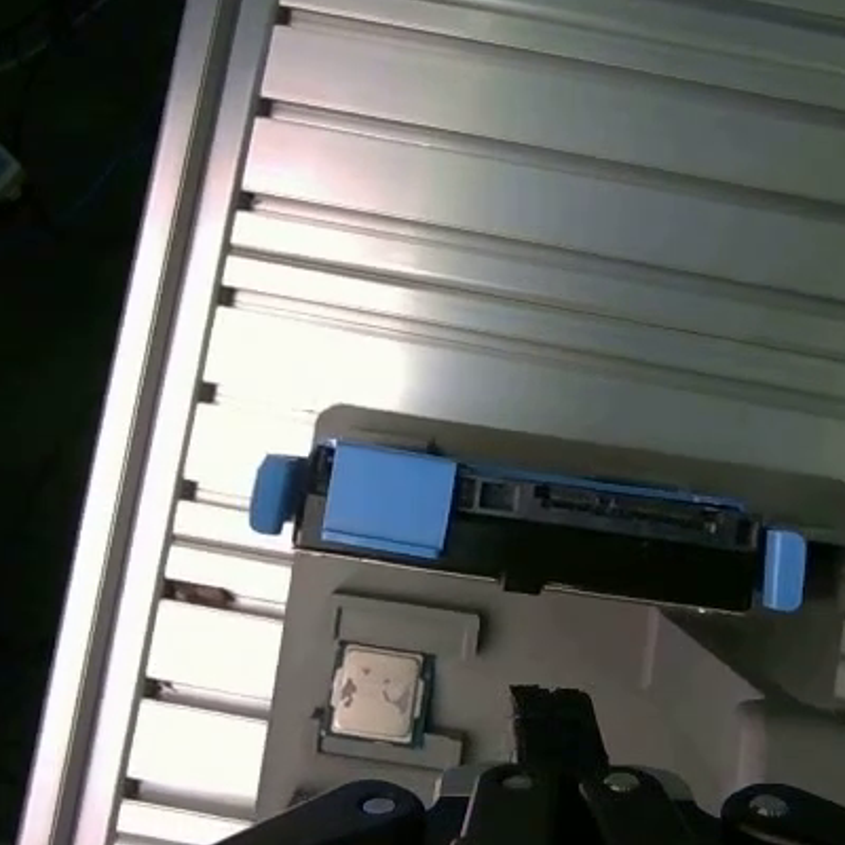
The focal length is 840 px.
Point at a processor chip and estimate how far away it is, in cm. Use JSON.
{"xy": [379, 689], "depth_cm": 31.4}
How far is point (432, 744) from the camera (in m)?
0.313
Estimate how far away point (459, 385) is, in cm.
33.7
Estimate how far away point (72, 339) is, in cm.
111.8
